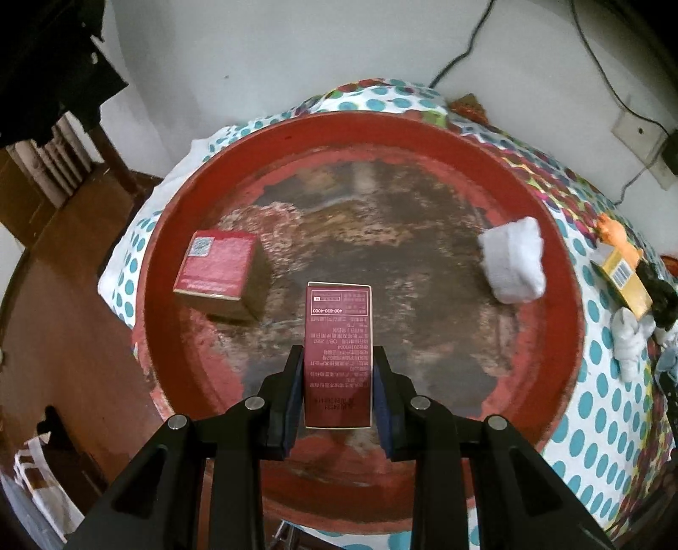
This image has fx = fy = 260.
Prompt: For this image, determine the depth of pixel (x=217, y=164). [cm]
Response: 18.8

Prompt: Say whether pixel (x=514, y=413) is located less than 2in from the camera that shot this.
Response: Nope.

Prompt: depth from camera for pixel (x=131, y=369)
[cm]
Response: 66.5

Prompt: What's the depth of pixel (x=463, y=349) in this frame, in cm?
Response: 15.7

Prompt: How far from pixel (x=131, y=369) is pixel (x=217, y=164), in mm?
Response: 872

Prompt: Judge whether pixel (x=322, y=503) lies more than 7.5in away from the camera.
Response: Nope.

